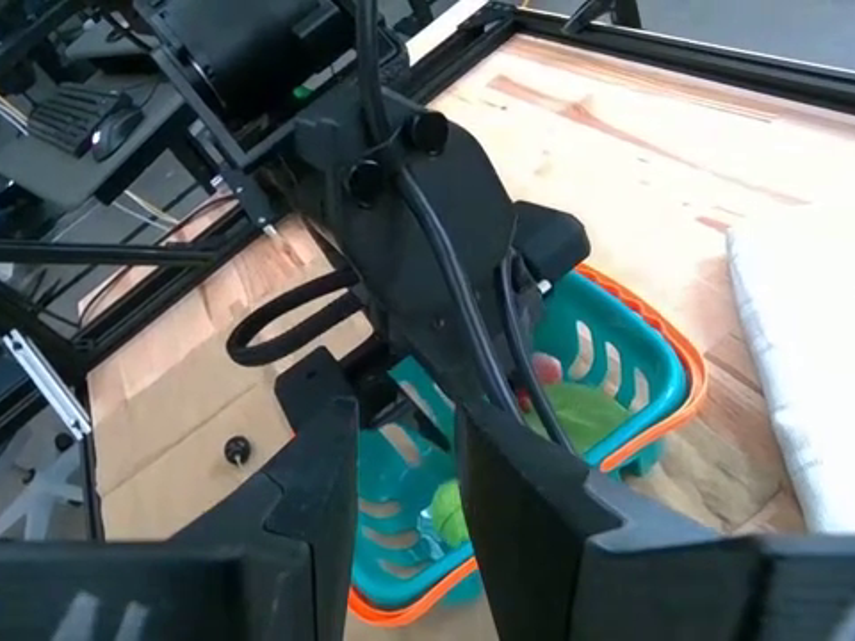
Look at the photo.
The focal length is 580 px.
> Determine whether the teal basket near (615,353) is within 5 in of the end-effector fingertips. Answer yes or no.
no
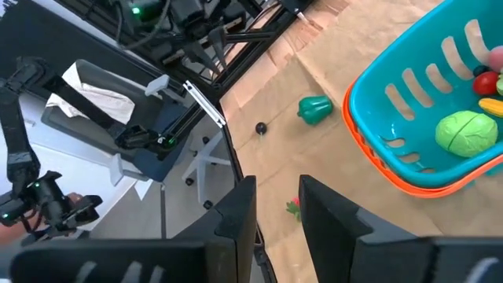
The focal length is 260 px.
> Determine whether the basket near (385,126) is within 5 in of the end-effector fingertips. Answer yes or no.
no
